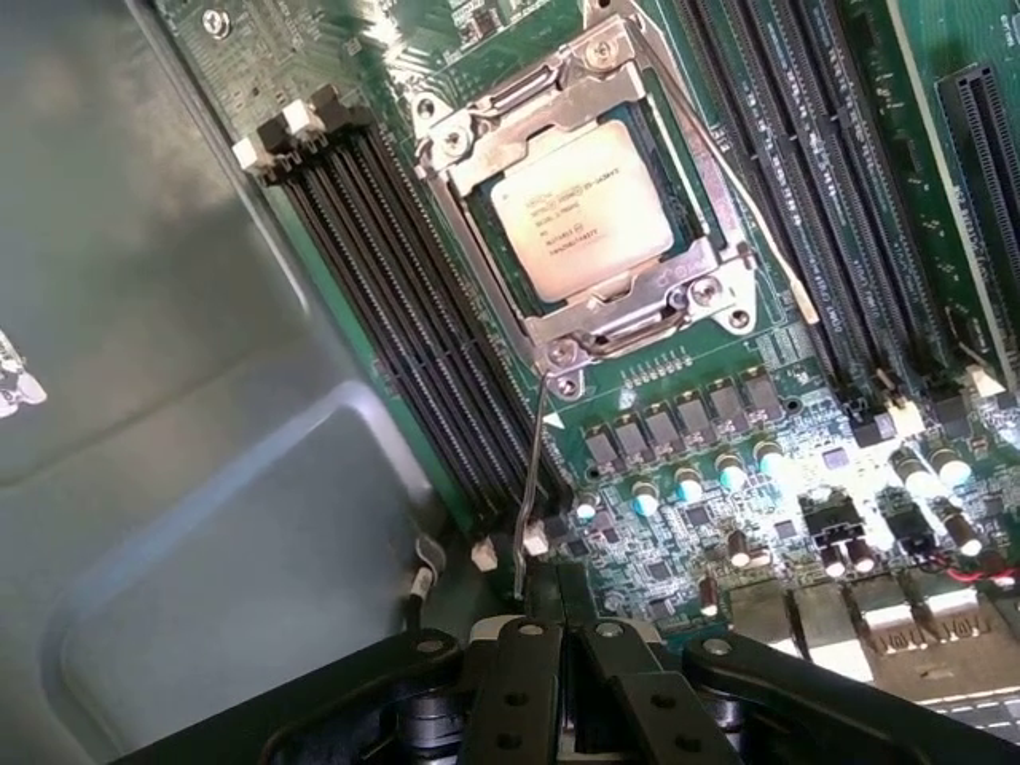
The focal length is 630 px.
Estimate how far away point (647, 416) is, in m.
0.197
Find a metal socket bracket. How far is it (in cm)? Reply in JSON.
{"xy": [478, 152], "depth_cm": 17.6}
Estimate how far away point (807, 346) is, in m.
0.183
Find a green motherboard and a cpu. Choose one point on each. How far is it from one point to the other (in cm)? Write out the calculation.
Green motherboard: pixel (751, 399), depth ≈ 18.9 cm
Cpu: pixel (580, 211), depth ≈ 17.6 cm
Difference across the image ≈ 7.5 cm
Depth difference = 18.9 − 17.6 = 1.3 cm
Total distance = √(difference across the image² + depth difference²) = √(7.5² + 1.3²) = 7.6 cm
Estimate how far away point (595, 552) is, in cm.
22.6
